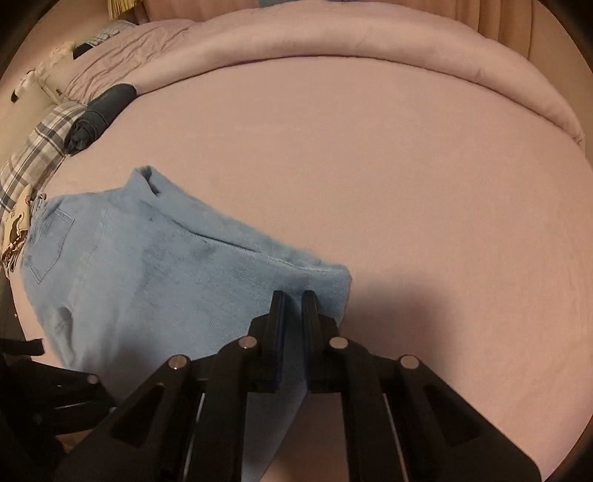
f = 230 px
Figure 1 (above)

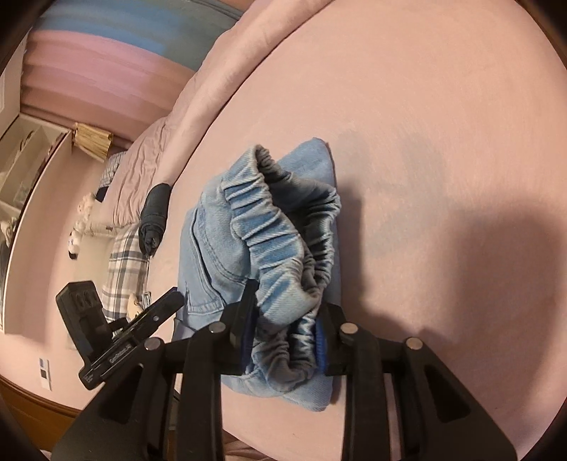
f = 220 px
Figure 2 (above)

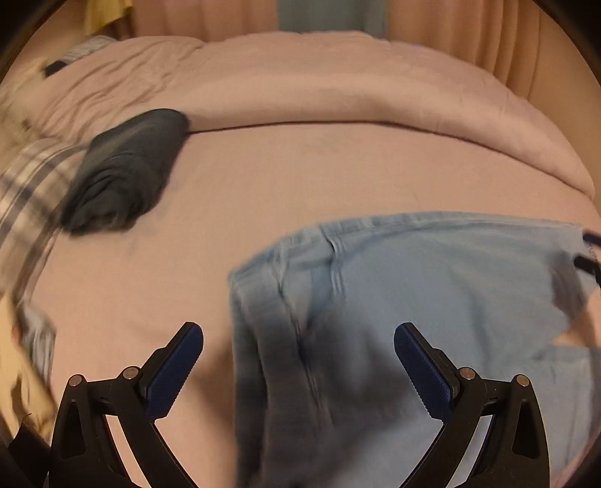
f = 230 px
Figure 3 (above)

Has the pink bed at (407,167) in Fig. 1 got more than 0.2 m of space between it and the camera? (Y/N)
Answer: N
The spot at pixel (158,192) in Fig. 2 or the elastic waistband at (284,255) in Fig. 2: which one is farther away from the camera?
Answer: the spot at pixel (158,192) in Fig. 2
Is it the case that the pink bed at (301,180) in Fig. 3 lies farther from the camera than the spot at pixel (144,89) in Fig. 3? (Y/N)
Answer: N
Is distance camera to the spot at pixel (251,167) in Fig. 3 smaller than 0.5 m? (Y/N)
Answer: Y
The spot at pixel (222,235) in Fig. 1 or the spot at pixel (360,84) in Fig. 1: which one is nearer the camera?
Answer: the spot at pixel (222,235) in Fig. 1
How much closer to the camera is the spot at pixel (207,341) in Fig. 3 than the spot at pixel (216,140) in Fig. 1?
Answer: 0.065 m
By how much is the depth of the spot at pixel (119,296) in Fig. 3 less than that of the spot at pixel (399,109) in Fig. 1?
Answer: 0.028 m
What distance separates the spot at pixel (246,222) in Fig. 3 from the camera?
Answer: 0.199 m
